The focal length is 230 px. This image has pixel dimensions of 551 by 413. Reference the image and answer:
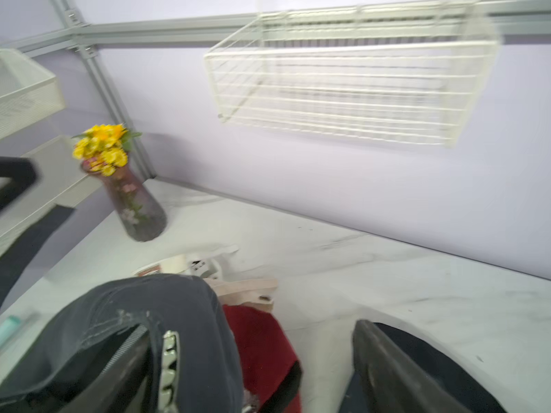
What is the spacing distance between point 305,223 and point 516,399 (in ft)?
1.348

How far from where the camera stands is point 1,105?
32.9 centimetres

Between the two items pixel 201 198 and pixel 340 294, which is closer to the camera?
pixel 340 294

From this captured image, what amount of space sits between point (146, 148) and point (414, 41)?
28.55 inches

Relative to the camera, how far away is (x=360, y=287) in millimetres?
472

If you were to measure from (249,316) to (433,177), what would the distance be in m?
0.392

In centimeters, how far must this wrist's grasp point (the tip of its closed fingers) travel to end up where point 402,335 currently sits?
37.2

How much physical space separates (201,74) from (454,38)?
16.39 inches

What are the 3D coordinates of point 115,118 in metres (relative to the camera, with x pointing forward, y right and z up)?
(0.642, -0.473, 0.243)

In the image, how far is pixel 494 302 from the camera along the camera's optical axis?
44.4cm

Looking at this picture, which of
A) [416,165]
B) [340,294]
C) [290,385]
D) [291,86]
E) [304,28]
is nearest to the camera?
[290,385]

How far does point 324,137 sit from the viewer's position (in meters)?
0.462

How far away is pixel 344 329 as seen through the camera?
42.2 centimetres

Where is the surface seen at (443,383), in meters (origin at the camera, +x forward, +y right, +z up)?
(0.350, 0.235, -0.234)

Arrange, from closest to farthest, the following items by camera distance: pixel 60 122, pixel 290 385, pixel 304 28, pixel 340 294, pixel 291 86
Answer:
pixel 290 385, pixel 304 28, pixel 291 86, pixel 340 294, pixel 60 122

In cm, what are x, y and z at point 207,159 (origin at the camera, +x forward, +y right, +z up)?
(63.6, -19.3, 12.5)

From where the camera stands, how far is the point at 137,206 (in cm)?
52.1

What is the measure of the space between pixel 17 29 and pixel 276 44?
1.758 ft

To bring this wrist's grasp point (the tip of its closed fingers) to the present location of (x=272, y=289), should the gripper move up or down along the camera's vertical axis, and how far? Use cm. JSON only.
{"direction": "down", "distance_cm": 10.6}

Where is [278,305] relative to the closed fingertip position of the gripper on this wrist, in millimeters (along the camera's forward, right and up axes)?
(358, 10, -130)

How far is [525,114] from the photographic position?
33.0 centimetres

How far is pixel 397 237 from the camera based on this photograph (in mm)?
555

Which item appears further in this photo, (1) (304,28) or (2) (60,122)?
(2) (60,122)

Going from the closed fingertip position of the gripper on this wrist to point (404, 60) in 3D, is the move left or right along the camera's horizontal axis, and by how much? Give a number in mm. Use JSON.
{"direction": "right", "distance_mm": 178}

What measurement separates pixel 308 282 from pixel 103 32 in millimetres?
676

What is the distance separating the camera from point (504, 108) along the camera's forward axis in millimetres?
334

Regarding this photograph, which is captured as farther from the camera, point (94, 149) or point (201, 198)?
point (201, 198)
